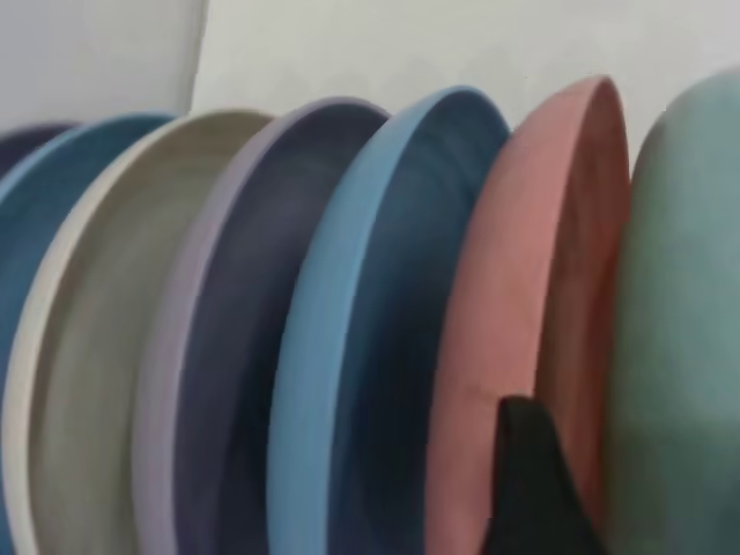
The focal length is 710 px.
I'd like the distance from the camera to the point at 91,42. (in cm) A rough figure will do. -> It's roughly 38 cm from the lens.
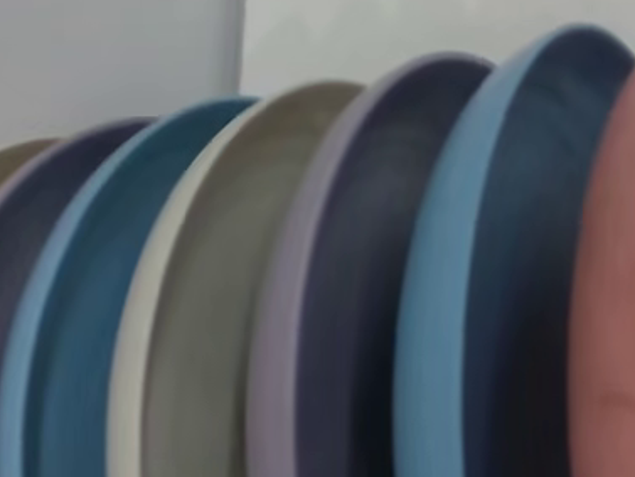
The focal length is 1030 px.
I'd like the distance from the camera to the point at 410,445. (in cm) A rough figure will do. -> It's roughly 18 cm from the lens.
